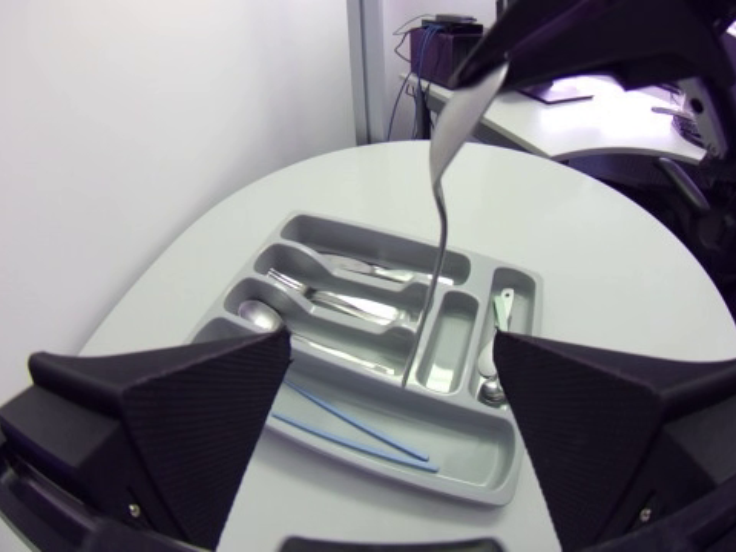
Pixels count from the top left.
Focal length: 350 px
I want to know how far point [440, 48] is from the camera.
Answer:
36.5 inches
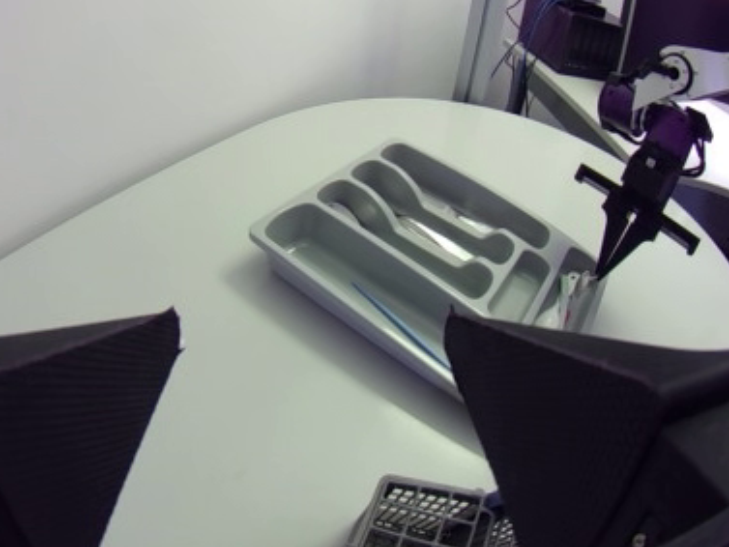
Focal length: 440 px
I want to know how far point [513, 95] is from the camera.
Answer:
53.2 inches
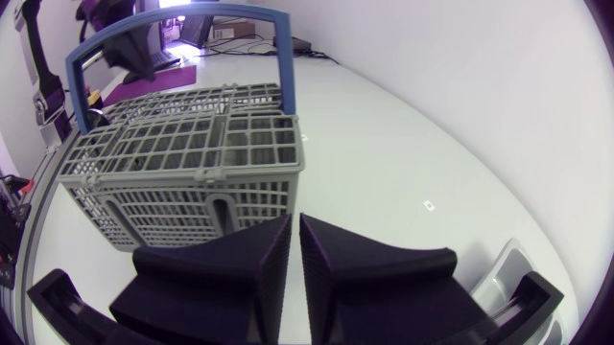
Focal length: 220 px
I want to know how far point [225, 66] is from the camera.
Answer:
28.3 inches
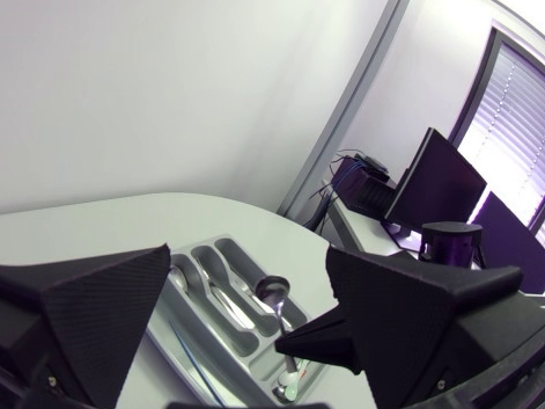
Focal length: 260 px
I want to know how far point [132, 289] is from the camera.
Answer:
2.9 inches
